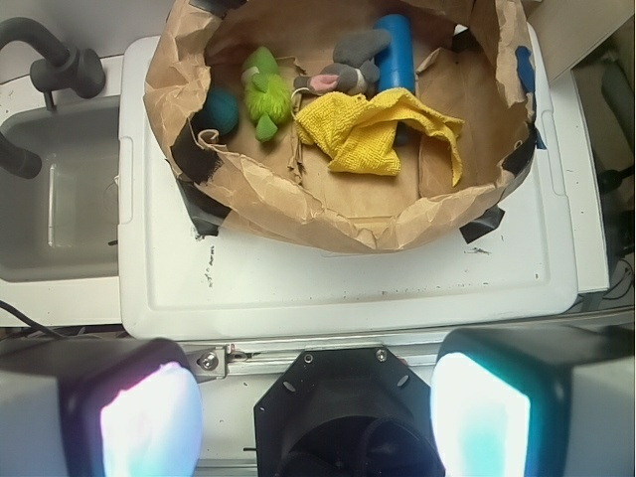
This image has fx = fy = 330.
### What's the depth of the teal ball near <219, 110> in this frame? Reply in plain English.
Along the camera's viewing axis, the teal ball near <219, 110> is 10.4 inches out.

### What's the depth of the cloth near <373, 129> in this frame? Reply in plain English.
Along the camera's viewing axis, the cloth near <373, 129> is 9.7 inches out.

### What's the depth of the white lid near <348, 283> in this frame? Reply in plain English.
Along the camera's viewing axis, the white lid near <348, 283> is 11.1 inches out.

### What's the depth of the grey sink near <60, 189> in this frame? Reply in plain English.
Along the camera's viewing axis, the grey sink near <60, 189> is 14.8 inches out.

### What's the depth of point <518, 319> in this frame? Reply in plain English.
Along the camera's viewing axis, point <518, 319> is 10.7 inches out.

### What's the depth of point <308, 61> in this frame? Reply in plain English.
Along the camera's viewing axis, point <308, 61> is 11.7 inches out.

